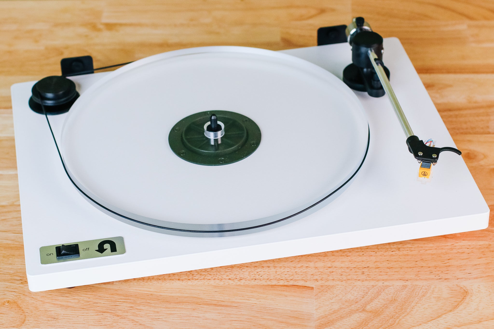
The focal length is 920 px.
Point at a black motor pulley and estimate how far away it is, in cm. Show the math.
Pixel: (53, 95)
Opposite edges: (29, 102), (75, 89)
Size in pixels = sqrt((75 - 29)^2 + (102 - 89)^2) = 48 px
Physical size: about 5.2 cm
Distance from the camera = focal length * physical size / size in pixels = 920 * 5.2 / 48 = 99.7 cm
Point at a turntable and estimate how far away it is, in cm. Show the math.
Pixel: (233, 159)
Opposite edges: (18, 180), (451, 142)
Size in pixels = sqrt((451 - 18)^2 + (180 - 142)^2) = 435 px
Physical size: about 43.1 cm
Distance from the camera = focal length * physical size / size in pixels = 920 * 43.1 / 435 = 91.2 cm
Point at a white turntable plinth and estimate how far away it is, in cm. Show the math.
Pixel: (319, 231)
Opposite edges: (22, 221), (465, 169)
Size in pixels = sqrt((465 - 22)^2 + (221 - 169)^2) = 446 px
Physical size: about 42.0 cm
Distance from the camera = focal length * physical size / size in pixels = 920 * 42.0 / 446 = 86.6 cm
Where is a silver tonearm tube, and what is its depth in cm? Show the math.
Pixel: (390, 93)
Opposite edges: (369, 50), (410, 135)
Size in pixels = sqrt((410 - 369)^2 + (135 - 50)^2) = 94 px
Physical size: about 9.5 cm
Distance from the camera = focal length * physical size / size in pixels = 920 * 9.5 / 94 = 93.0 cm
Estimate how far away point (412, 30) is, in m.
1.228
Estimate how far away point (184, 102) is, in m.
1.000
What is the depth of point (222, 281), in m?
0.869
